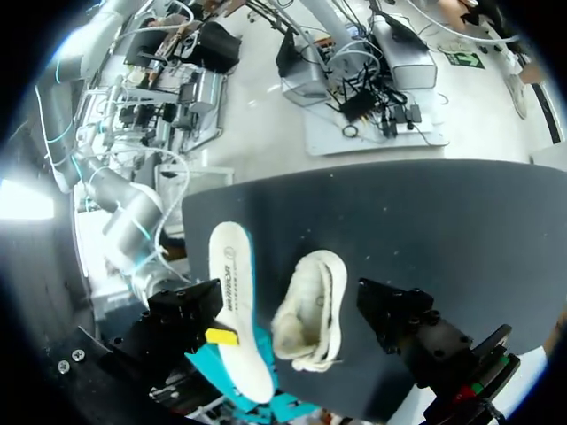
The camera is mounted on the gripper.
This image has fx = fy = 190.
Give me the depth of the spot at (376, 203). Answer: 9.8 inches
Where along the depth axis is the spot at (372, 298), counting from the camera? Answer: 3.2 inches
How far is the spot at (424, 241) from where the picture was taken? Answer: 8.3 inches
